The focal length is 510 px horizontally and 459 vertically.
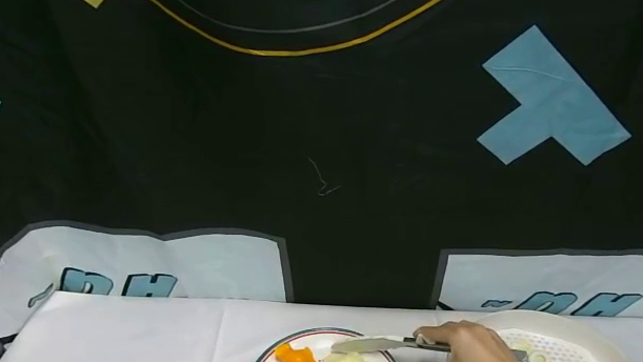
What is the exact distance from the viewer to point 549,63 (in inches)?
17.14

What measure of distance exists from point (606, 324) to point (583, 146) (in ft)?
1.067

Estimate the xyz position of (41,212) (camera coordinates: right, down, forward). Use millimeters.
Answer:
(-314, 42, 611)

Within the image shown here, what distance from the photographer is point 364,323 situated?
0.652m

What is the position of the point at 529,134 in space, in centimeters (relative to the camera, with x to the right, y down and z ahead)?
(20.1, -5.0, 48.3)

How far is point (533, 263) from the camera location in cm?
59.9

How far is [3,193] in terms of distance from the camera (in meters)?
0.577

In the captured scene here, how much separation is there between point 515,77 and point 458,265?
0.885 feet

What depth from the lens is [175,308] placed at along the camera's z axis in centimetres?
69.1

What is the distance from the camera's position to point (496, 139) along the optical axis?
48.7 centimetres

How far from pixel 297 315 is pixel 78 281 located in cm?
29.7

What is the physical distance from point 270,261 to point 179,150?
201 millimetres

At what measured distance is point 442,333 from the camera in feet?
1.711

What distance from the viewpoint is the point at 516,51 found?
17.01 inches

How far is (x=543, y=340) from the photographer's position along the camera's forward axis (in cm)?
61.5

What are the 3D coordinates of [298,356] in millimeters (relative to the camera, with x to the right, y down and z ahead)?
(-27, 233, 591)

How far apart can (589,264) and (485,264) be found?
130mm
